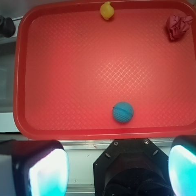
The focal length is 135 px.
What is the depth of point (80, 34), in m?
0.31
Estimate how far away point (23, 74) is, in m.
0.30
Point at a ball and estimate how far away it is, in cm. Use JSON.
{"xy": [123, 111], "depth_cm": 27.1}
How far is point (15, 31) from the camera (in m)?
0.32
